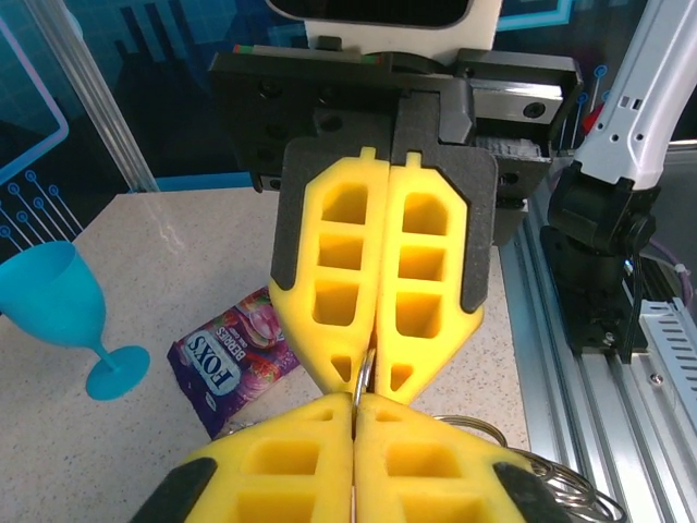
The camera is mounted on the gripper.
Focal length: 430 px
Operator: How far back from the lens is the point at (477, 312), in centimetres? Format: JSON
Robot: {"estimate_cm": 9.6}
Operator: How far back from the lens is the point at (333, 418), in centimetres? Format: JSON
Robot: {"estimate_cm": 7.7}
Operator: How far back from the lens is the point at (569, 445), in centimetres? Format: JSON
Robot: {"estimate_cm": 36.4}
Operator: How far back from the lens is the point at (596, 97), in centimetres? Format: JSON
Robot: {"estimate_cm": 64.3}
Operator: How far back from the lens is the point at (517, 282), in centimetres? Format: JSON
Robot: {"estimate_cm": 50.9}
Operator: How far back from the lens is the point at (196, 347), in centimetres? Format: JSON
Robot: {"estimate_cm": 47.2}
